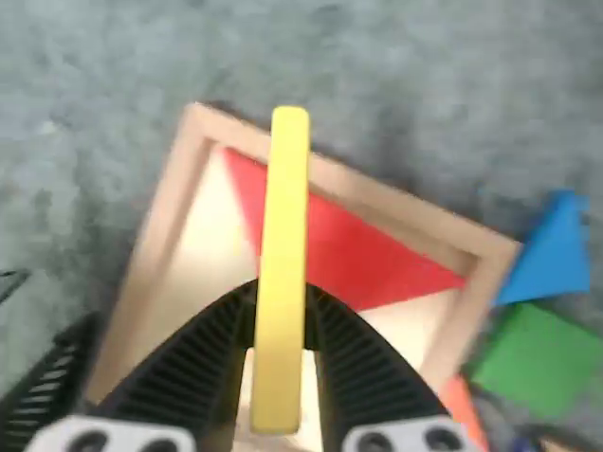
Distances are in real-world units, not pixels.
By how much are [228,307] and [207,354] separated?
0.056 ft

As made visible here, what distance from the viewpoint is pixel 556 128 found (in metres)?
0.148

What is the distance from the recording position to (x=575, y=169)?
150 millimetres

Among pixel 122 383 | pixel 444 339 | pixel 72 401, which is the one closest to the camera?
pixel 122 383

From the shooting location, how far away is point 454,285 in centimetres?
15.0

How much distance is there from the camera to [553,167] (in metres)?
0.150

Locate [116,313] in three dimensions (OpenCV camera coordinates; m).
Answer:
(-0.070, 0.033, 0.163)

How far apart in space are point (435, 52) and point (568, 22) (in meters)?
0.044

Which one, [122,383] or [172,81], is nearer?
[122,383]

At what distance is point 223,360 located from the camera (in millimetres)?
93

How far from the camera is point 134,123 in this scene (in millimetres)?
159

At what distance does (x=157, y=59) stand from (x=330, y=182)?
3.02 inches

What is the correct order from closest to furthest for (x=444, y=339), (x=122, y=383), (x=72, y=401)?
(x=122, y=383), (x=72, y=401), (x=444, y=339)

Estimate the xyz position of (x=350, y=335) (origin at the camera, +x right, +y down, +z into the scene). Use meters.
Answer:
(0.011, 0.026, 0.102)

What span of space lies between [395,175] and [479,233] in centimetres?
3.4

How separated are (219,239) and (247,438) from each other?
0.079 meters

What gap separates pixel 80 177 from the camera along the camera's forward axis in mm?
164

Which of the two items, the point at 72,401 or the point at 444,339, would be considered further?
the point at 444,339

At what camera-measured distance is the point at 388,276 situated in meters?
0.153

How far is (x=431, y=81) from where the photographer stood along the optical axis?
0.487ft

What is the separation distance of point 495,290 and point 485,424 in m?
0.056

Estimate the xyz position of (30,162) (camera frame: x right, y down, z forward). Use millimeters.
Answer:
(-104, -24, 164)

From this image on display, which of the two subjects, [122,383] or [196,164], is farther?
[196,164]
